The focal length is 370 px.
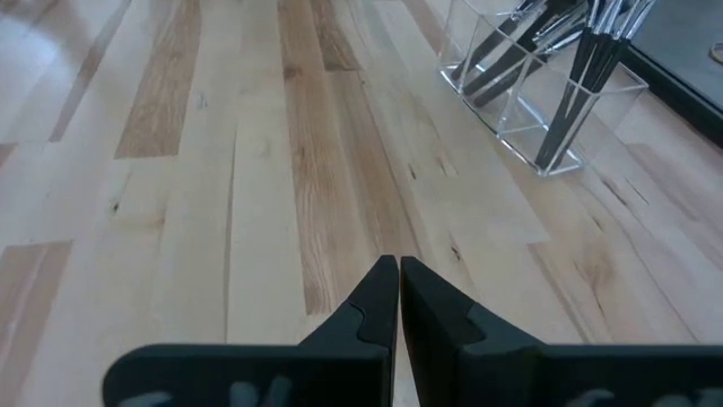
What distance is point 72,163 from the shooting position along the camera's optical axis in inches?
10.55

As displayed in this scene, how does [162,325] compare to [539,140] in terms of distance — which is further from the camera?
[539,140]

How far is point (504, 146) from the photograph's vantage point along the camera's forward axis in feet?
1.055

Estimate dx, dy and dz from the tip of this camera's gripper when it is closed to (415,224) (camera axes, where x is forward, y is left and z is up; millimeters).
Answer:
(149, -27, 7)

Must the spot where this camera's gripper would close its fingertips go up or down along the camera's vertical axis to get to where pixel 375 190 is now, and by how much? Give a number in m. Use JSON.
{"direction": "up", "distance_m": 0.031}

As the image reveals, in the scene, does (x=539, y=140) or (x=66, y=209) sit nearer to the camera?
(x=66, y=209)

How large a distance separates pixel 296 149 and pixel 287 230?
80 millimetres

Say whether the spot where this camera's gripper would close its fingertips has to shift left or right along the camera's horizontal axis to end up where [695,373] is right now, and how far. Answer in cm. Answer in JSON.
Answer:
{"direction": "right", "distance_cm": 2.2}

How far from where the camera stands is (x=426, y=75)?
0.390 metres

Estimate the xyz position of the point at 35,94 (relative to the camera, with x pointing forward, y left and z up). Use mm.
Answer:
(317, 284, 98)

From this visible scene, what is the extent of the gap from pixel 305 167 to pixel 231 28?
0.248 m

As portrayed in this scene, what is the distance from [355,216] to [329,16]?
324 millimetres

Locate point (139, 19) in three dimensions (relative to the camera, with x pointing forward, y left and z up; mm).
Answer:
(419, 255, 216)

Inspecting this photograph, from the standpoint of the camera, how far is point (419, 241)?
24.9 centimetres

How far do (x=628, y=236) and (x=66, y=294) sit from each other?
0.367 meters

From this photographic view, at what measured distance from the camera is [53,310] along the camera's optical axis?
0.651 feet

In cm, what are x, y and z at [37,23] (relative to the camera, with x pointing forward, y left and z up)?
(39.5, 35.0, 19.9)

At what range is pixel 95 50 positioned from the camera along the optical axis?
370mm

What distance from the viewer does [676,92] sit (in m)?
0.382

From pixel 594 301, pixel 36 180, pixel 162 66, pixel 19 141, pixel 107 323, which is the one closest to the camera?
pixel 107 323

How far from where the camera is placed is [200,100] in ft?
1.085

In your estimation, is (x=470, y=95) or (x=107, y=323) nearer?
(x=107, y=323)

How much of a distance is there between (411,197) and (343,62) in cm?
19.7

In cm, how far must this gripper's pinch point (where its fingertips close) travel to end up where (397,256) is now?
13.2

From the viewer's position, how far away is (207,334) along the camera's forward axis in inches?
7.77

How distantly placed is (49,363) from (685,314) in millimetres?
362

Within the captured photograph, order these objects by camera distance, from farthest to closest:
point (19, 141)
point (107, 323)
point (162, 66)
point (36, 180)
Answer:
1. point (162, 66)
2. point (19, 141)
3. point (36, 180)
4. point (107, 323)
